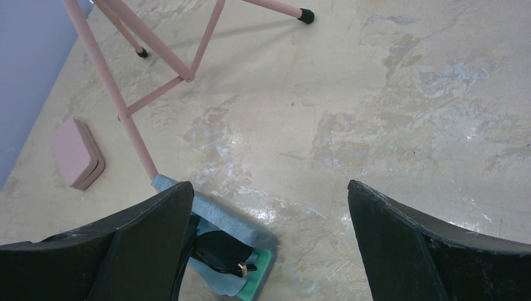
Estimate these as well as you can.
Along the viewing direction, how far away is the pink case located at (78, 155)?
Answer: Around 0.497 m.
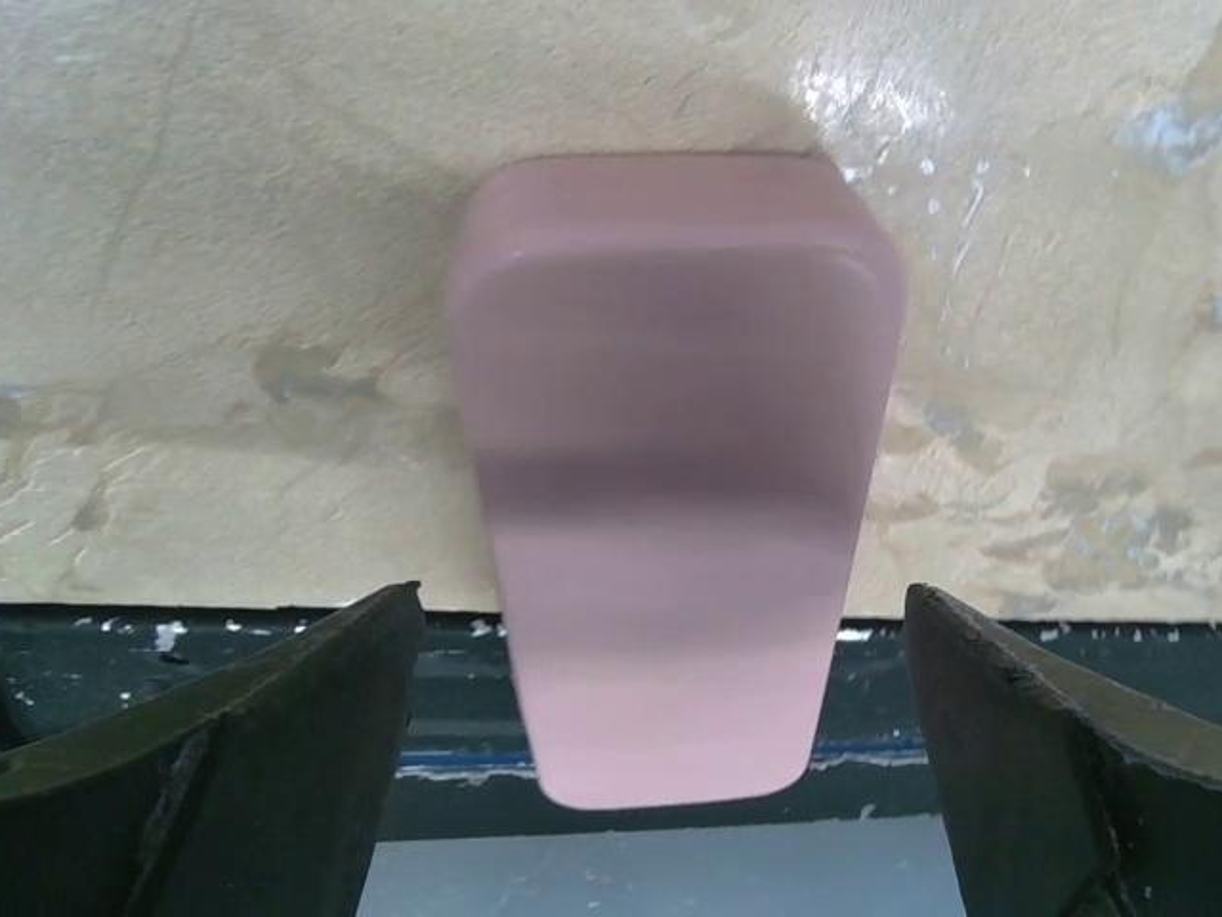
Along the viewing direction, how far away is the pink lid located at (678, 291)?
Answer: Around 0.115 m.
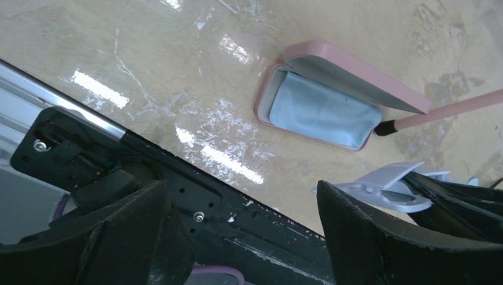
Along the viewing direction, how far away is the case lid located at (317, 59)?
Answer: Around 0.219 m.
